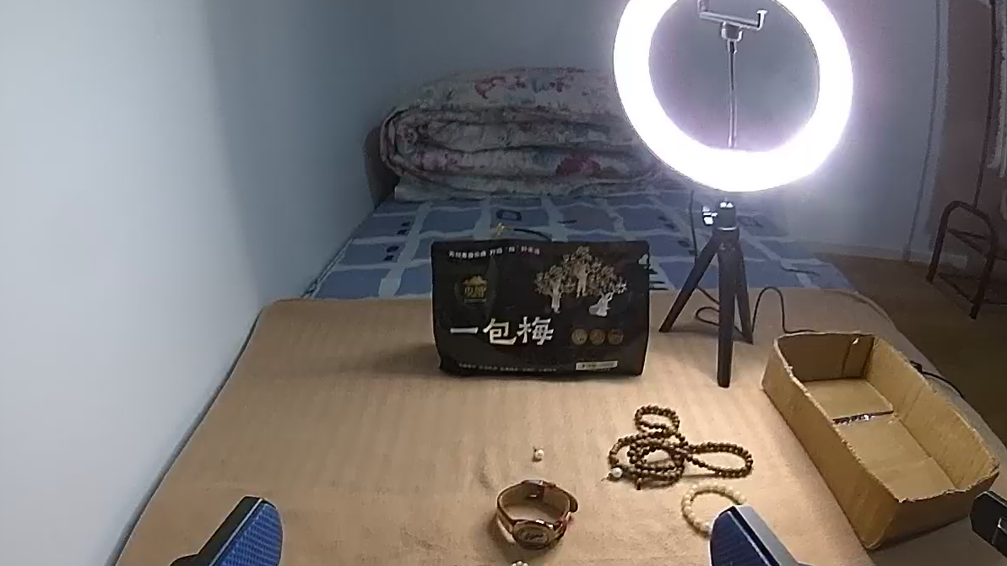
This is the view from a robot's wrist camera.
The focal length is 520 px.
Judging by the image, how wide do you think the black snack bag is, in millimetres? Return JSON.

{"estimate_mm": 144}

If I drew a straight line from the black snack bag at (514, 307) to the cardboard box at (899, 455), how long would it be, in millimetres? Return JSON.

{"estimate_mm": 452}

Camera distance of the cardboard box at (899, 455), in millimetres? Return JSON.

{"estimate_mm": 409}

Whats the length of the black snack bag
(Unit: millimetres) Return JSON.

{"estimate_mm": 232}

